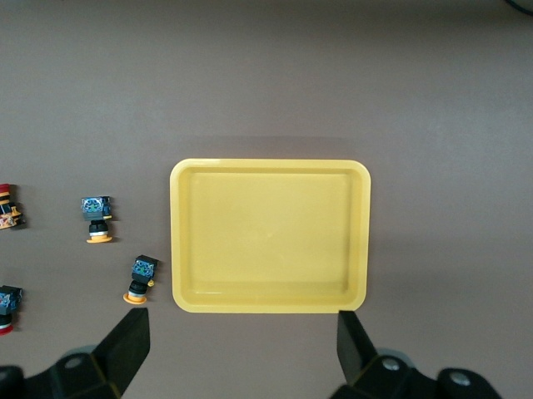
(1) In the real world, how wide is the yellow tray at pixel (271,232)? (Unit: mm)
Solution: Around 332 mm
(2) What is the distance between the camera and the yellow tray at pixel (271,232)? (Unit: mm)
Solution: Around 572 mm
